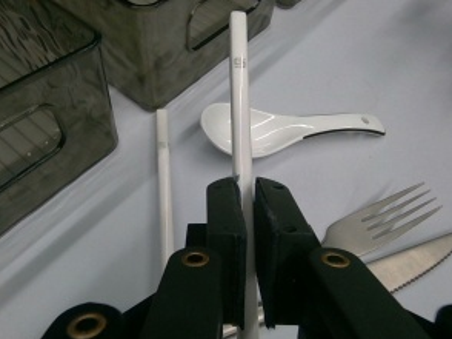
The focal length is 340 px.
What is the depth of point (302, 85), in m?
0.259
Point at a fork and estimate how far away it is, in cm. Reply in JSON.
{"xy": [365, 230], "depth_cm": 20.0}
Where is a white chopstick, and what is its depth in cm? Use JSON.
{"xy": [239, 130], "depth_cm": 11.2}
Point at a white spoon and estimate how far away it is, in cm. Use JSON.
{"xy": [277, 130], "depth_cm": 22.1}
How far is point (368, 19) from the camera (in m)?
0.311
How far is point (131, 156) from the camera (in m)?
0.213
